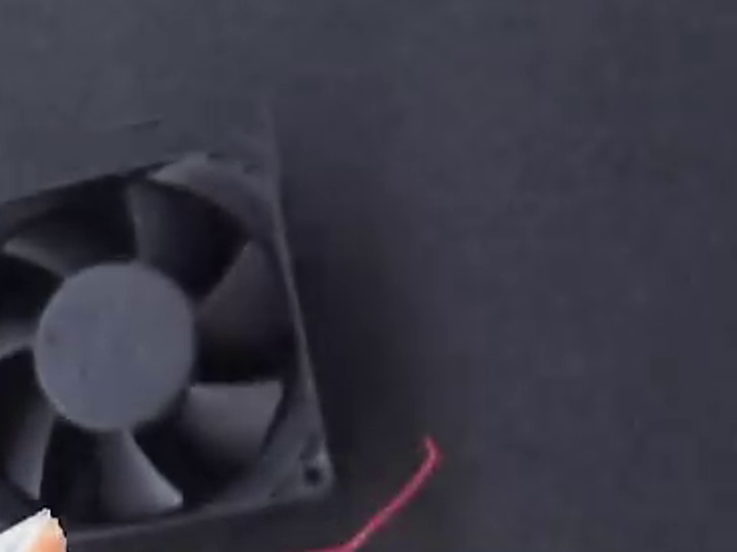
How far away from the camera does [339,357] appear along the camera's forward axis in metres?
0.289

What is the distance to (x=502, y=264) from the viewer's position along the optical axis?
0.975 ft

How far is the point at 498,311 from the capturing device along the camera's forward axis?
293 millimetres

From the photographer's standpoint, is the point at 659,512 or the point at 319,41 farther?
the point at 319,41

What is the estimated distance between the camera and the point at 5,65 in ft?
1.044

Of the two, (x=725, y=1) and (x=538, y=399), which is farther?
(x=725, y=1)

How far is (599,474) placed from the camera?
280mm

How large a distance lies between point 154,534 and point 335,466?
0.050m

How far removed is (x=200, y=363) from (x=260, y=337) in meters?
0.016

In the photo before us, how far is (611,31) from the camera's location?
12.64 inches

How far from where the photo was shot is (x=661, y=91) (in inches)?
12.38

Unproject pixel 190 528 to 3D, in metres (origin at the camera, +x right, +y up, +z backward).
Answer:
(-0.046, -0.063, -0.273)

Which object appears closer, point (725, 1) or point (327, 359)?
point (327, 359)

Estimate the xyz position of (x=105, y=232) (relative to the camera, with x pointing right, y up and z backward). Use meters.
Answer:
(-0.068, 0.012, -0.276)

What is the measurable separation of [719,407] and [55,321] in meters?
0.174

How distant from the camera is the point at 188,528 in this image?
27.3 centimetres

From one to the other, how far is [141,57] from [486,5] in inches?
4.09

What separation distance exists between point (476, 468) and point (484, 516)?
0.013m

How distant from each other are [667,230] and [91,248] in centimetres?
15.6

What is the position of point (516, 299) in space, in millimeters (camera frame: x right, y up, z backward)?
(39, -6, -294)

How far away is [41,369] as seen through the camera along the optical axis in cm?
25.9
